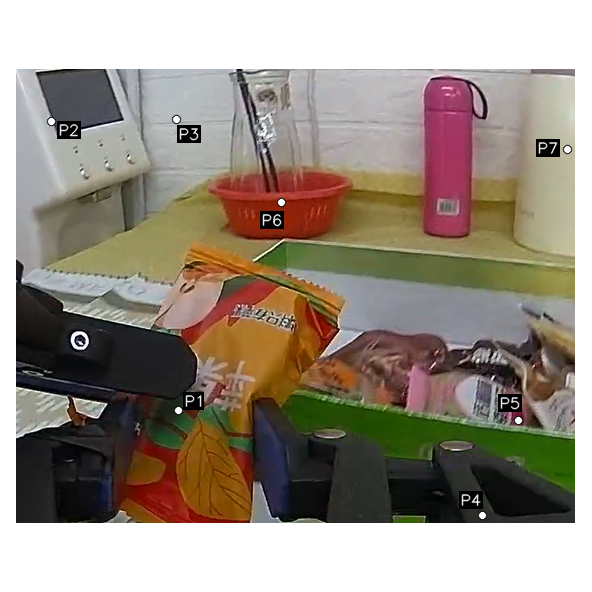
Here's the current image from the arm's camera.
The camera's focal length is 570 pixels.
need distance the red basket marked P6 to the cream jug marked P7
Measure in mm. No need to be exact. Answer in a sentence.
distance from the red basket marked P6 to the cream jug marked P7 is roughly 347 mm
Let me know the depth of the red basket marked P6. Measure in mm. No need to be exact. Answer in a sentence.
The red basket marked P6 sits 677 mm from the camera.
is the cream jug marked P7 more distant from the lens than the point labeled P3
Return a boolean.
False
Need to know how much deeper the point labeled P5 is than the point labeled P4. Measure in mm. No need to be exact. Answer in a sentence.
Relative to the camera, the point labeled P5 is deeper than the point labeled P4 by 174 mm.
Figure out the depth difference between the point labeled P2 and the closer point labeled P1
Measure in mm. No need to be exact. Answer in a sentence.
The additional distance from the camera to the point labeled P2, beyond the point labeled P1, is 566 mm.
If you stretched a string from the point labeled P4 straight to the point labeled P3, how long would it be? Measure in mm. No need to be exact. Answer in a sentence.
As the crow flies, the point labeled P4 to the point labeled P3 is 894 mm.
